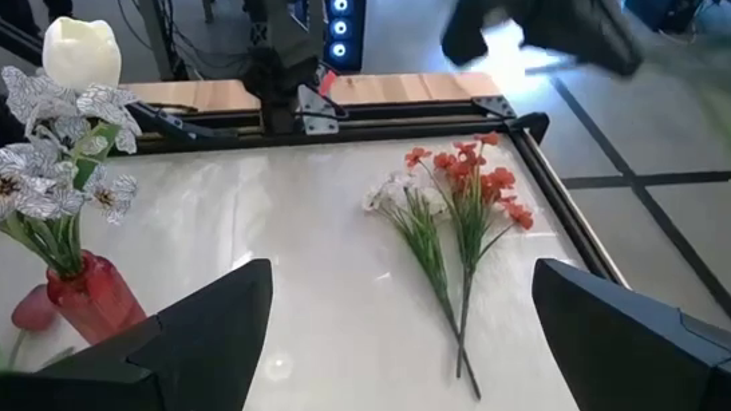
Pick the nearer of the whitish spray @ (x=421, y=242) and the red vase @ (x=80, y=299).
(A) the red vase
(B) the whitish spray

A

How far into the scene is point (x=703, y=260), counting from the camera?
(A) 275.7 cm
(B) 468.2 cm
(C) 95.6 cm
(D) 162.3 cm

D

From where this photo was taken, how far away is point (x=688, y=145)?
(A) 209.0 cm
(B) 364.3 cm
(C) 119.9 cm

A

Which has the lower depth value, point (x=455, y=103) or point (x=228, y=221)?
(A) point (x=455, y=103)
(B) point (x=228, y=221)

B

Which is further off, point (x=585, y=145) or point (x=536, y=114)?
(A) point (x=536, y=114)
(B) point (x=585, y=145)

B

